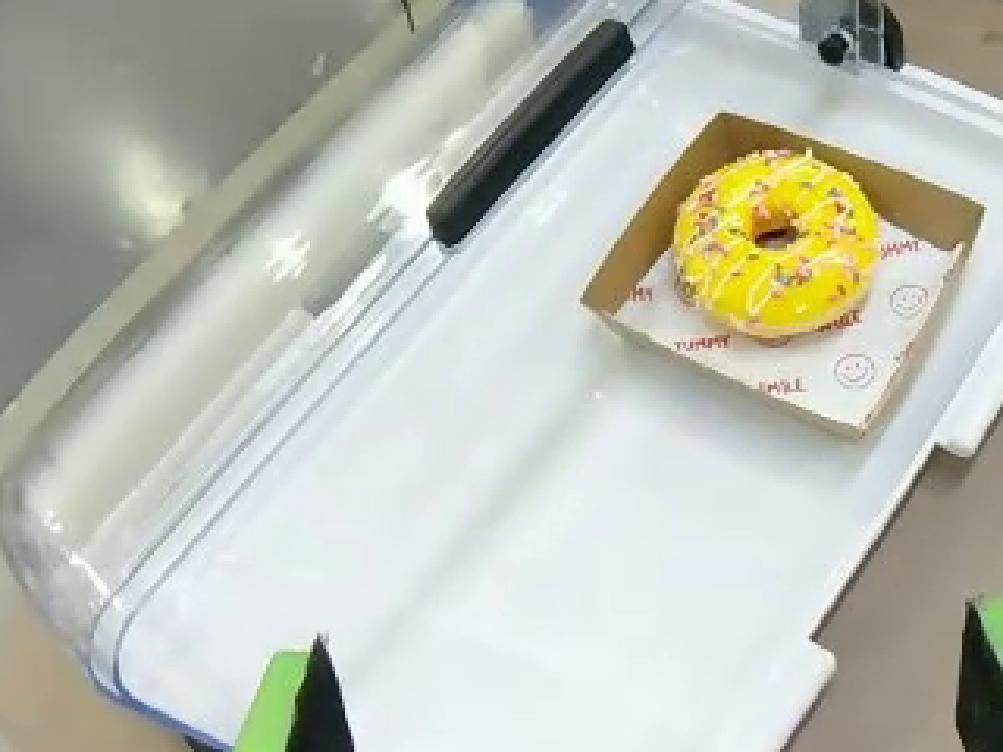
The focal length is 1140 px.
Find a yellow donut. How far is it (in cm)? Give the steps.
Pixel: (775, 233)
Endpoints: (675, 244), (879, 244)
Apparent span = 879 - 675 = 204 px
Actual span: about 9.2 cm
Depth = focal length * actual span / apparent span = 1140 * 9.2 / 204 = 51.4 cm
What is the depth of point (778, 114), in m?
0.572
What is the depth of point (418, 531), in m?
0.487
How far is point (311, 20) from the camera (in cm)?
214.2
